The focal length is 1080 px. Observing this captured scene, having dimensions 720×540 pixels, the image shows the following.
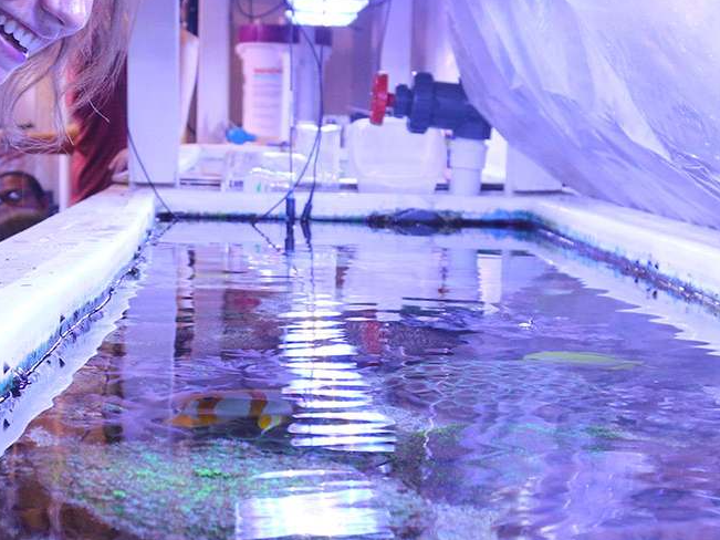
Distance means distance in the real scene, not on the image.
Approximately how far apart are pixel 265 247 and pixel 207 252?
0.76ft

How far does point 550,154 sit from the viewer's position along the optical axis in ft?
11.5

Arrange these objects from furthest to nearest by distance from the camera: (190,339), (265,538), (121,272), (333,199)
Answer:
(333,199)
(121,272)
(190,339)
(265,538)

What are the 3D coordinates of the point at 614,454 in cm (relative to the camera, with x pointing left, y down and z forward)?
(-26, 19, 117)

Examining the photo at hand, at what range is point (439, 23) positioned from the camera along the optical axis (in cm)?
879

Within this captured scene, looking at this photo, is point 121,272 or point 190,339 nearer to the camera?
point 190,339

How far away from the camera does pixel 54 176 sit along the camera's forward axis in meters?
5.84

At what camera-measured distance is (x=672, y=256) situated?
2.63 metres

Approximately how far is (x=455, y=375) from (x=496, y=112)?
7.18 ft

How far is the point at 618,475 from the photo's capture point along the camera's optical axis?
3.59 ft

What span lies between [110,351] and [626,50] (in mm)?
1178

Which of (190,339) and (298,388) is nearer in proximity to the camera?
(298,388)

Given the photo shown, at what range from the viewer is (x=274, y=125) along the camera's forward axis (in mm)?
6674

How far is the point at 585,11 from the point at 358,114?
332 centimetres

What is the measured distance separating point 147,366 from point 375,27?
10.4 m

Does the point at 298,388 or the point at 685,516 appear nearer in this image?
the point at 685,516

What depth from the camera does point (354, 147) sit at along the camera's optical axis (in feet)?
15.4

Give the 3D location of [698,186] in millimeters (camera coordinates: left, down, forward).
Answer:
(-713, -180, 2456)

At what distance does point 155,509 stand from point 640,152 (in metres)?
1.92

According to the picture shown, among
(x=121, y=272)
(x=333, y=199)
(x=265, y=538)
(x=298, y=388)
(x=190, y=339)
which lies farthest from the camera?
(x=333, y=199)

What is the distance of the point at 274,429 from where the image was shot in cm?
119

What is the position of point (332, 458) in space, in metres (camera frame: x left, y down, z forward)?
(0.03, 0.19, 1.10)

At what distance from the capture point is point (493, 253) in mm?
3194
